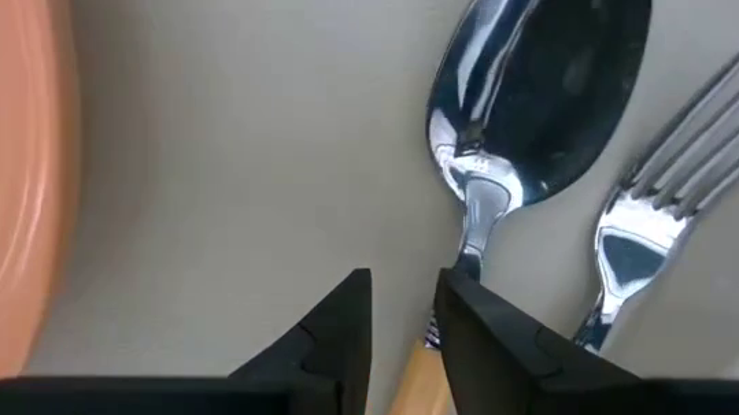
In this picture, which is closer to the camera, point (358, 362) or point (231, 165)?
point (358, 362)

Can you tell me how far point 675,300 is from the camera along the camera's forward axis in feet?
0.38

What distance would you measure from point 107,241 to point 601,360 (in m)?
0.11

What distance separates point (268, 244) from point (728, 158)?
110mm

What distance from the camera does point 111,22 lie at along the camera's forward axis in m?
0.10

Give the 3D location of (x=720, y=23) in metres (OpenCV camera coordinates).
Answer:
(0.076, -0.040, 0.099)

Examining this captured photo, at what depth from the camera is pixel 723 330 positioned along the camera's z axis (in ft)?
0.38

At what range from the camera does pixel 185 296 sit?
11.2cm

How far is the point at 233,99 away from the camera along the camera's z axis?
10.0cm

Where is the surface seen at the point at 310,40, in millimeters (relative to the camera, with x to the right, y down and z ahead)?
(-13, -36, 97)

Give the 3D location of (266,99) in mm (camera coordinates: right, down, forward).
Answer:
(-23, -24, 100)

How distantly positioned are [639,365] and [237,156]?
11.6cm

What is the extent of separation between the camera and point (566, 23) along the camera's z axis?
0.09m

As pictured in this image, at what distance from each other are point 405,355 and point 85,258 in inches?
3.30

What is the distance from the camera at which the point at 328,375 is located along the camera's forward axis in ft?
0.20

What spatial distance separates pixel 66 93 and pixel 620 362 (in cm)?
14.7

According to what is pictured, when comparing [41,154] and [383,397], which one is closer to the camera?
[41,154]

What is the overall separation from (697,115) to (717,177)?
1.6 cm

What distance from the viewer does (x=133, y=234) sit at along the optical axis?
107 millimetres

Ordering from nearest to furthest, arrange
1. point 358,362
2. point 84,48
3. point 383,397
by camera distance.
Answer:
point 358,362
point 84,48
point 383,397

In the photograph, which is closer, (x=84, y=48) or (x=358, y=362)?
(x=358, y=362)

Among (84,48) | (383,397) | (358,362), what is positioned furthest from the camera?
(383,397)

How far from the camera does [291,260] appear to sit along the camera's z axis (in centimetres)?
10.9
